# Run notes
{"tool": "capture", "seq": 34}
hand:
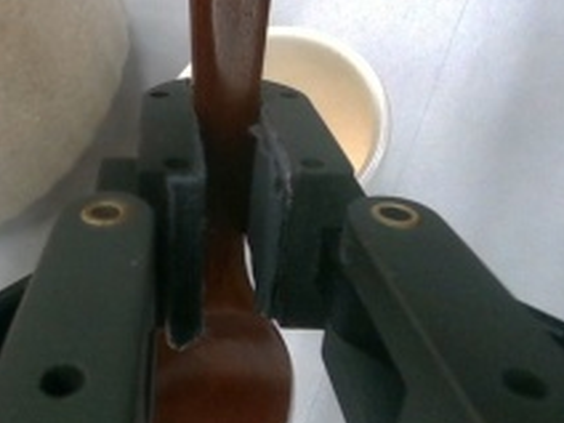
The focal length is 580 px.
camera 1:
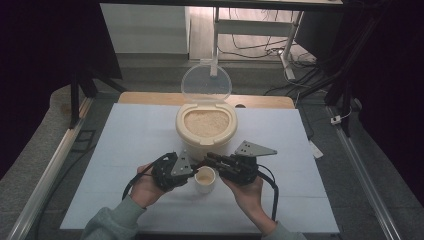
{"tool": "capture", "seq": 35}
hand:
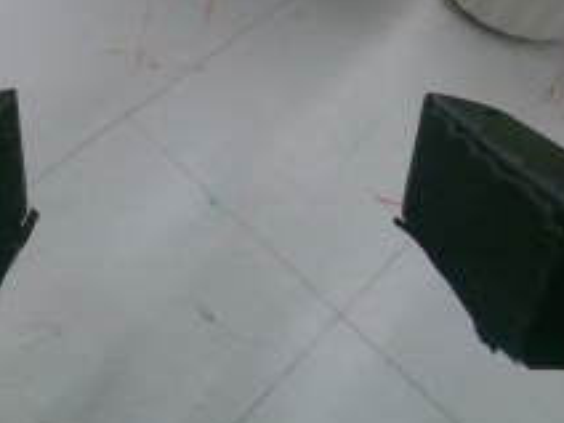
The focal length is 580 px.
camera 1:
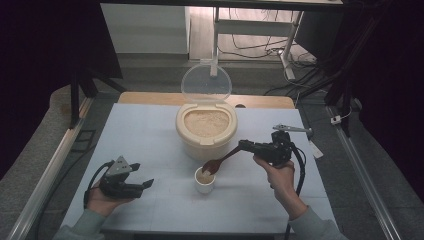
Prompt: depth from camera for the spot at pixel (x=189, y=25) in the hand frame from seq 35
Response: 20.8 cm

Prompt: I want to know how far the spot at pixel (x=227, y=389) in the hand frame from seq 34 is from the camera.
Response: 9.9 cm

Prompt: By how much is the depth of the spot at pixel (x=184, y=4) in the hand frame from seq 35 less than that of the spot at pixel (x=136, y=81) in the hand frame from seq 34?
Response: 3.5 cm

